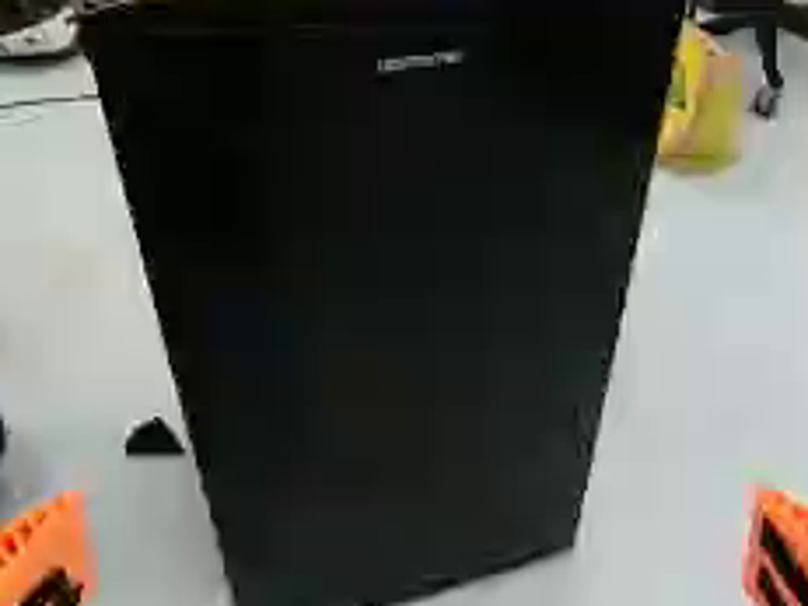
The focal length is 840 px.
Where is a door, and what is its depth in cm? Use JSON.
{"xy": [386, 313], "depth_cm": 75.0}
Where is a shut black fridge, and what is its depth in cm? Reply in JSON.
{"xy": [379, 173], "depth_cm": 65.7}
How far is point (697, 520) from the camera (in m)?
1.156
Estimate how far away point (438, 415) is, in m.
0.861
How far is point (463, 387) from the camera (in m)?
0.846
